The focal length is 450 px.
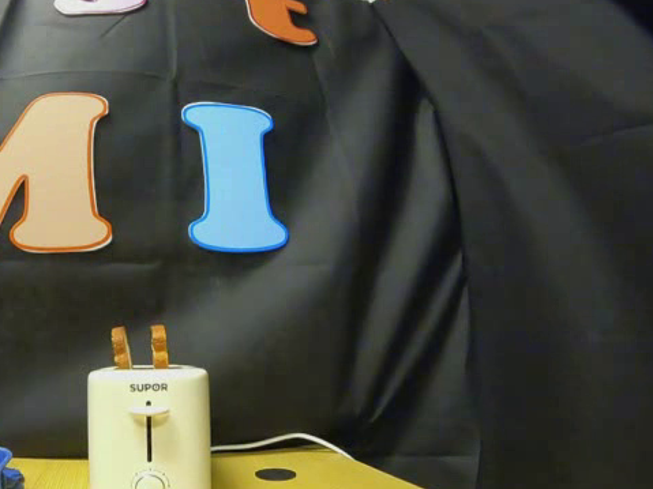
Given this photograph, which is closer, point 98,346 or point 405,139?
point 98,346

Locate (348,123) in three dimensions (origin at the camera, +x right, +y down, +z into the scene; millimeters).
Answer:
(68, -297, 938)

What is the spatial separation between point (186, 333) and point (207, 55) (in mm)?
647

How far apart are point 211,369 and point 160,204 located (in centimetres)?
32.7

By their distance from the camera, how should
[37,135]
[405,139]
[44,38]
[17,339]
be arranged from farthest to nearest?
[405,139], [44,38], [37,135], [17,339]

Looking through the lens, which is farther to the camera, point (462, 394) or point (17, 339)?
point (462, 394)

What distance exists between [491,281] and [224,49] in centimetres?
73.4

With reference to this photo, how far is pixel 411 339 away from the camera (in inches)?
33.45

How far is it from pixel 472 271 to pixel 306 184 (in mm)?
375

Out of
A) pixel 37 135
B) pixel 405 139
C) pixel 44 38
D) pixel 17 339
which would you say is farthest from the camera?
pixel 405 139

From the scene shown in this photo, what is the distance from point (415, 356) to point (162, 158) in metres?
0.618

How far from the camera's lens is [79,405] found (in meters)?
0.556

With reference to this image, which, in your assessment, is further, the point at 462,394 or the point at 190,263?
the point at 462,394

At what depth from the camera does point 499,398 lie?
2.461 feet

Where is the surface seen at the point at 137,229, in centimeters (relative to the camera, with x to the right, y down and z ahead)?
(-30.2, -3.5, 66.7)

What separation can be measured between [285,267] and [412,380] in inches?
13.93

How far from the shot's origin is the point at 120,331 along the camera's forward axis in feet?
1.593

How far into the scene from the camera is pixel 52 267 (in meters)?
0.580

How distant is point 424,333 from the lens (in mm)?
850

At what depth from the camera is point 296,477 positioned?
1.743 feet

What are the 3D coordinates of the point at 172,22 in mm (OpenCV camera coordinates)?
(-257, -573, 826)

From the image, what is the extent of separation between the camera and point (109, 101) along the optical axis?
69.1cm

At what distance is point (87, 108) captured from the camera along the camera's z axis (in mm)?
661
